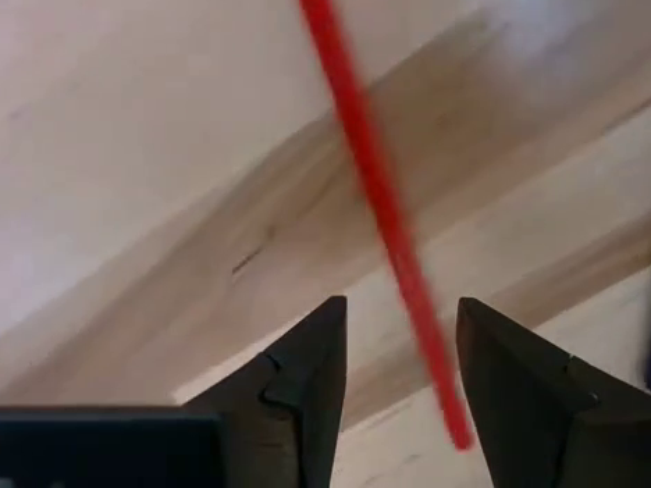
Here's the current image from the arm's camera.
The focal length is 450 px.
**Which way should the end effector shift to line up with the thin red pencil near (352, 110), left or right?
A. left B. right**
A.

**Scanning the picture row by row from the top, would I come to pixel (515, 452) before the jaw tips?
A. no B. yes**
A.

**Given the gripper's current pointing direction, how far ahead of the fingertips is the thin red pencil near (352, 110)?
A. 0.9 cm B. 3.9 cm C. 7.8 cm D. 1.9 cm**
D.

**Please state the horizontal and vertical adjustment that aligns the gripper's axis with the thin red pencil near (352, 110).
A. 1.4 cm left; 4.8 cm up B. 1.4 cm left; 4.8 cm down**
A.

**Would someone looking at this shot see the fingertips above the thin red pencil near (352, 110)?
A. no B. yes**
A.

